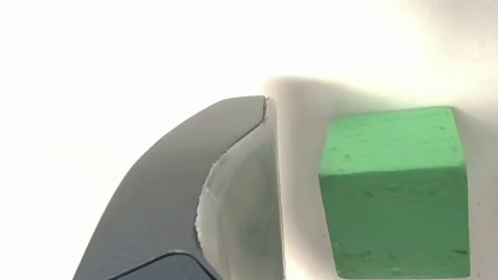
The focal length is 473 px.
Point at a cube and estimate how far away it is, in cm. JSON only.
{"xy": [395, 191], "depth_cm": 12.7}
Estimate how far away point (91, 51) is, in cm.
17.8
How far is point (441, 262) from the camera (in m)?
0.135
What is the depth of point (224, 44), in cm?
16.5
